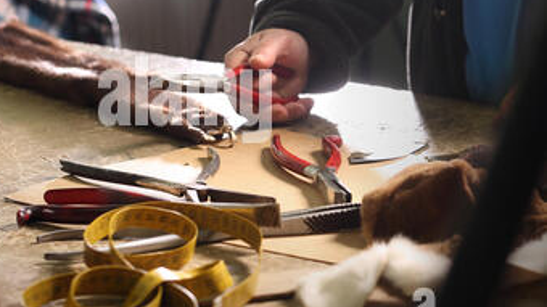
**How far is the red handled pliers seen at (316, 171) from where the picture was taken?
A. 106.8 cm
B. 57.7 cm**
A

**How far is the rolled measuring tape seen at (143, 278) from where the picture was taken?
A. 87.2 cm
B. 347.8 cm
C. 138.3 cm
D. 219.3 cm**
A

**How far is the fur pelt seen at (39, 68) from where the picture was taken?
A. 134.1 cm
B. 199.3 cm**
A

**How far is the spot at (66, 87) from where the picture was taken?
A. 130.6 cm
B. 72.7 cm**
A

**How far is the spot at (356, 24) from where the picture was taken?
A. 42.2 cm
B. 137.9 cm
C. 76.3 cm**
B

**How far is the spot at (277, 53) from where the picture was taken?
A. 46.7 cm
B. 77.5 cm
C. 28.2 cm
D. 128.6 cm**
D

